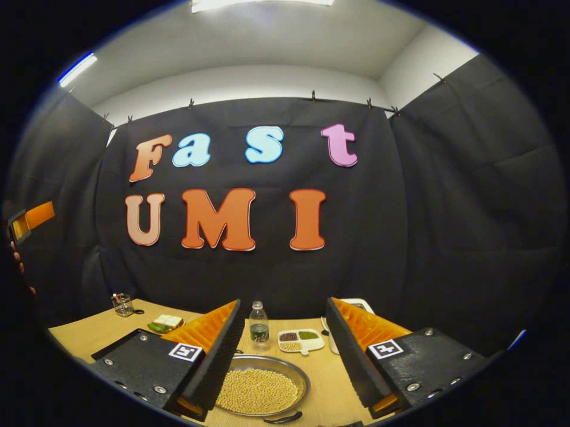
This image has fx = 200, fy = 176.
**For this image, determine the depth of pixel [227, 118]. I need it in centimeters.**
86.0 centimeters

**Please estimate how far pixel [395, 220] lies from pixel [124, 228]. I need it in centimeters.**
144.1 centimeters

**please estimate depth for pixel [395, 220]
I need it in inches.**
32.5 inches

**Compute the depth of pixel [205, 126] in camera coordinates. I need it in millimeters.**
863 millimeters

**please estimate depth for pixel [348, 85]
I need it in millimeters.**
1140 millimeters

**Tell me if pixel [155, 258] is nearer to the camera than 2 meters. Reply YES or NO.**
YES

